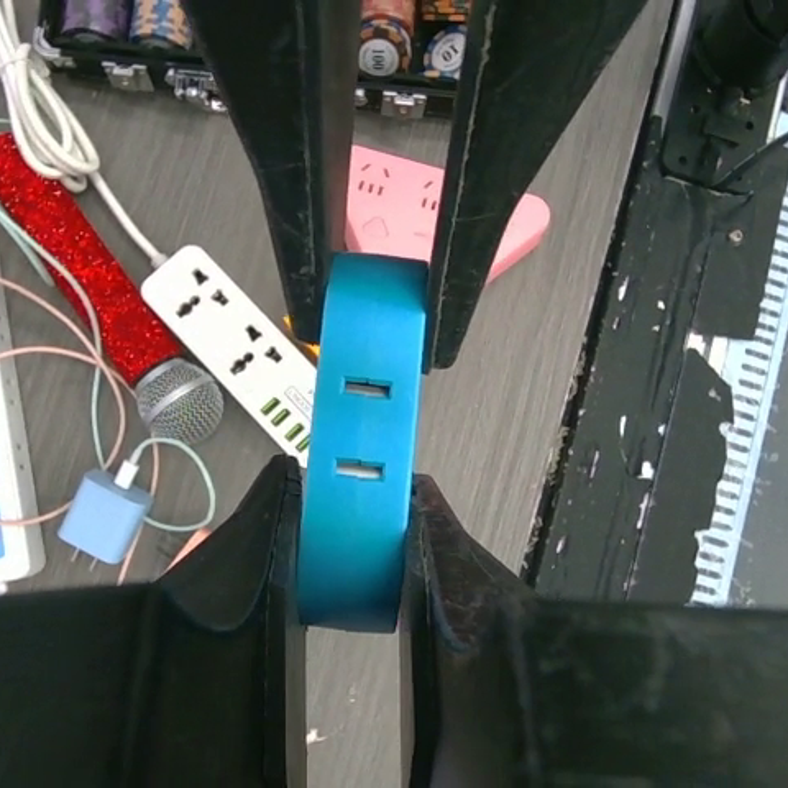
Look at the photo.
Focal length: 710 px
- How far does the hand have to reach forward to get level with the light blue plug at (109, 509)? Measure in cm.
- approx. 14.0 cm
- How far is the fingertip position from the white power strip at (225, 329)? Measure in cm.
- approx. 31.5 cm
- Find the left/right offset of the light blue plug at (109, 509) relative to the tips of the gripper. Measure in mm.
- left: 155 mm
